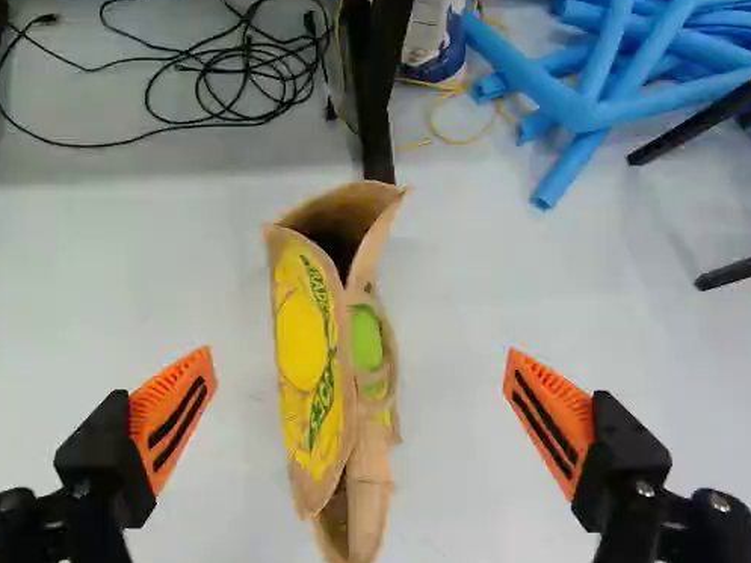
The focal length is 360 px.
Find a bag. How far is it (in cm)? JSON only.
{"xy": [334, 334], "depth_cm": 47.8}
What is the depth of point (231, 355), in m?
0.71
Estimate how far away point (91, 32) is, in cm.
86.4
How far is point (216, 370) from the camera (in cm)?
70.6
